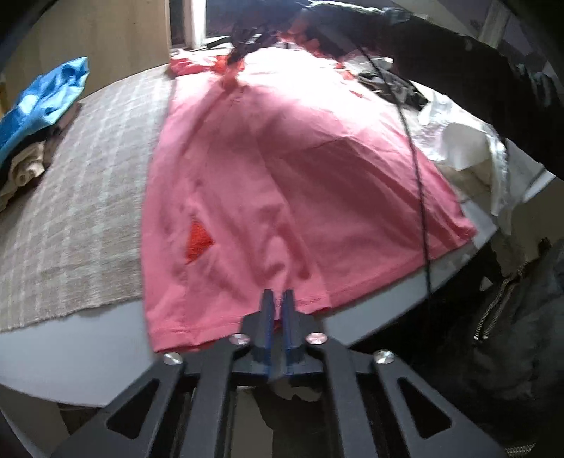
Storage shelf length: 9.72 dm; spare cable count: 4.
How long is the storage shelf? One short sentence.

The storage shelf is 9.72 dm long.

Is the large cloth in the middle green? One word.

No

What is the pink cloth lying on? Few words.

A table with a pale edge

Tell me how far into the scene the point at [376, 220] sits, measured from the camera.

18.6 cm

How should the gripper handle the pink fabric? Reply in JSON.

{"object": "pink fabric", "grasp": "pinch an edge or fold", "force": "gentle", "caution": "lift slowly to avoid snagging or bunching"}

